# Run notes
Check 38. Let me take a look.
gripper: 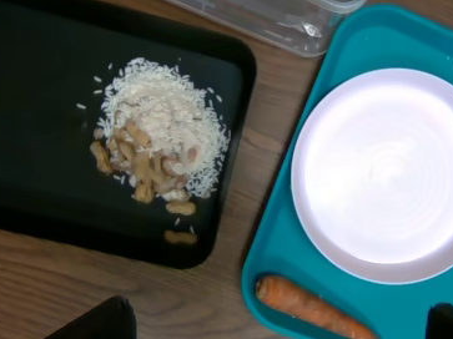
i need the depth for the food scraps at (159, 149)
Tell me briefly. About 0.349m.
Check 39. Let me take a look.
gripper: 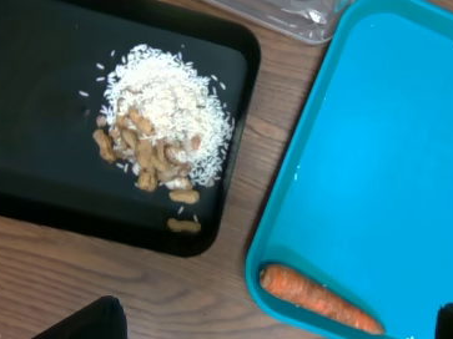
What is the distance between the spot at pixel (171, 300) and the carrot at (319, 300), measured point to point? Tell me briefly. roughly 0.129m
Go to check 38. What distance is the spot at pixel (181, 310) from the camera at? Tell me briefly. 0.363m, roughly.
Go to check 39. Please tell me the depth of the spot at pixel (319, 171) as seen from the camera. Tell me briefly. Roughly 0.353m from the viewpoint.
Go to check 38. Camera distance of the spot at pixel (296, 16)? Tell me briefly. About 0.349m from the camera.
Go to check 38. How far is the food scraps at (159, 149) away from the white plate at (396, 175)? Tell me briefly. Approximately 0.209m.
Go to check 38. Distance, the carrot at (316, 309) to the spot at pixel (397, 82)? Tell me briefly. About 0.208m.
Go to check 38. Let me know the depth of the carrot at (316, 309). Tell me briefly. Depth: 0.335m.
